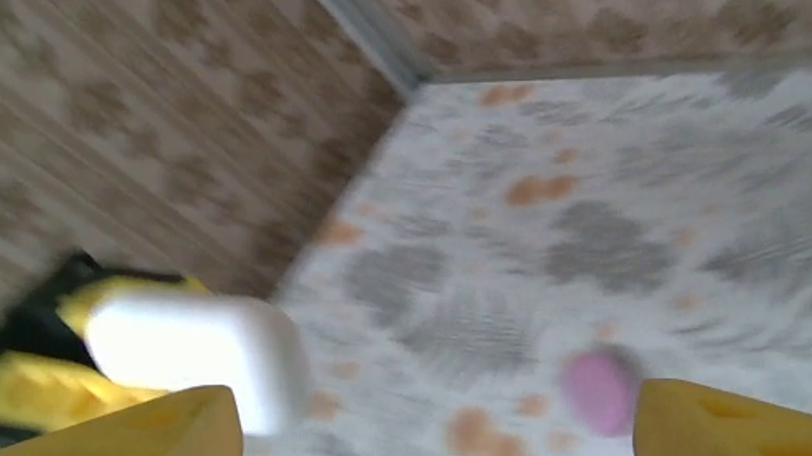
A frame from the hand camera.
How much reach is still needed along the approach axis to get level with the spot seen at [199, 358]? approx. 5.6 cm
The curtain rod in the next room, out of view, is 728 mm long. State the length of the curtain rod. 728 mm
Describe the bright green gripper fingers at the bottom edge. The gripper fingers at the bottom edge are yellowish-gold, not green.
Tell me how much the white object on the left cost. I can't tell its price from the photo.
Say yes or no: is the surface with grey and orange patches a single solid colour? No, it has a patterned mix of colours on a pale background.
